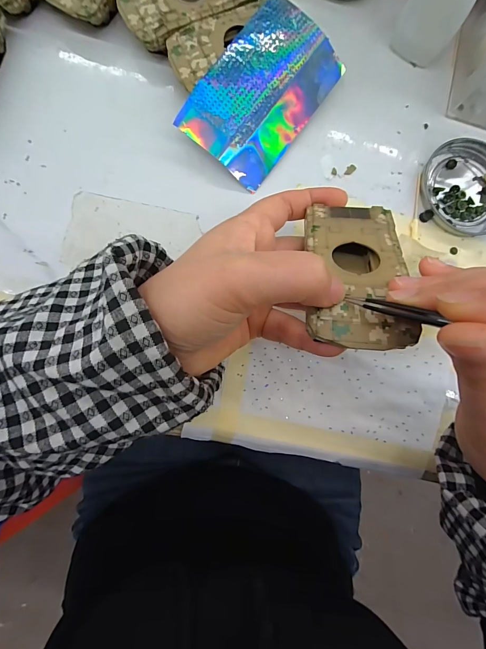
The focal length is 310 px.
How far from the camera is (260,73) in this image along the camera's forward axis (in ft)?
0.727

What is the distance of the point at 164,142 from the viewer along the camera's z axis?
237 mm

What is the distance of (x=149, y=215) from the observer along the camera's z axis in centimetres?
23.2

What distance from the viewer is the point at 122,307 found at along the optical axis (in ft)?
0.400

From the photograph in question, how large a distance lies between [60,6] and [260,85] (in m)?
0.149

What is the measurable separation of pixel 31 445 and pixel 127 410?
1.62 inches

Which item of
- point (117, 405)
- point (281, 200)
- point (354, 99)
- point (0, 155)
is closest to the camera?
point (117, 405)

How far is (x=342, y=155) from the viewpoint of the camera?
24.8cm

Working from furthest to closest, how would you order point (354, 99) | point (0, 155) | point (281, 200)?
1. point (354, 99)
2. point (0, 155)
3. point (281, 200)

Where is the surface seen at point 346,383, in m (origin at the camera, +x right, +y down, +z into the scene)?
(0.078, 0.044, 0.234)

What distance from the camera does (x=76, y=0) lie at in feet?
0.712

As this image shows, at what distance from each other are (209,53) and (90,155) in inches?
4.45

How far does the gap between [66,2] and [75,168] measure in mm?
111

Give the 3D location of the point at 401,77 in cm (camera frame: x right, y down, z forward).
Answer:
(13.5, -21.0, 25.9)

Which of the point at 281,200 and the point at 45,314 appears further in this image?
the point at 281,200

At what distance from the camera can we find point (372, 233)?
0.563 ft

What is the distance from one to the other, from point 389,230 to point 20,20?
0.307 metres

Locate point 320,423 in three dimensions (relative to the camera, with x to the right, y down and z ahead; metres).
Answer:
(0.057, 0.073, 0.229)

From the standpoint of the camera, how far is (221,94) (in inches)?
8.63

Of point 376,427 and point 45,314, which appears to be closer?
point 45,314

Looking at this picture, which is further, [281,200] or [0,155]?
[0,155]

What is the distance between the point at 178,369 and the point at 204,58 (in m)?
0.227

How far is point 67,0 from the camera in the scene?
21.7 cm
